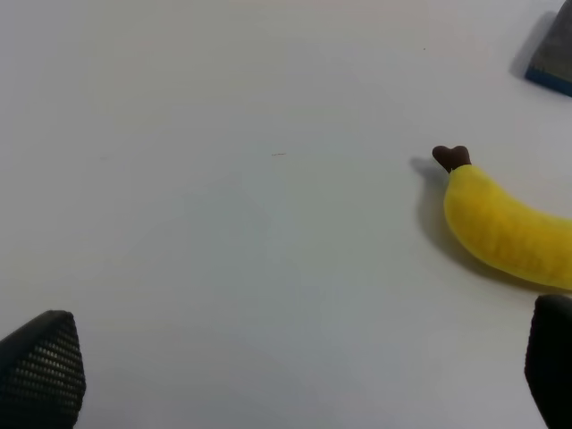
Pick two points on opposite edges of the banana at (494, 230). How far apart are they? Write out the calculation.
Actual size ≈ 4.9 cm
Endpoints: (476, 257), (516, 200)
Apparent size = √((516 - 476)² + (257 - 200)²) = 70 px
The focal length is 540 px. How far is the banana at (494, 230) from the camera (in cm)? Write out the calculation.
Distance = focal length × actual size / apparent size = 540 × 4.9 / 70 = 37.8 cm
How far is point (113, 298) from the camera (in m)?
0.390
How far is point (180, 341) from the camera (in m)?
0.373
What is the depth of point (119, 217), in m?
0.428
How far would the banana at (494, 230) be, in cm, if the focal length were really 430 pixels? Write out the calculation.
Distance = focal length × actual size / apparent size = 430 × 4.9 / 70 = 30.1 cm
